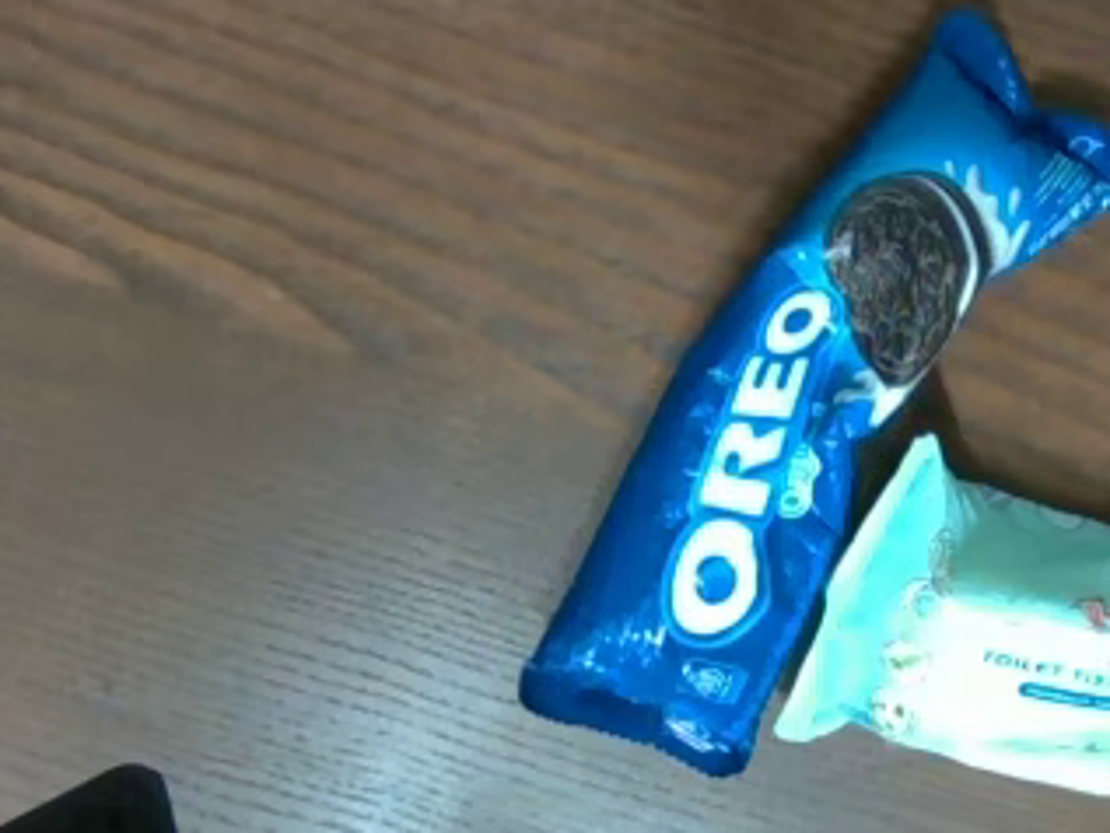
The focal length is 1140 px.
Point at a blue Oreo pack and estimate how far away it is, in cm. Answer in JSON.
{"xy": [978, 173], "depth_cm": 26.2}
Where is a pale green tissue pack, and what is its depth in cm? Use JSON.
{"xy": [1048, 645], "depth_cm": 26.1}
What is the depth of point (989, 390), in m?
0.294
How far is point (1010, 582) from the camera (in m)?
0.263
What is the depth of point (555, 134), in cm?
28.9
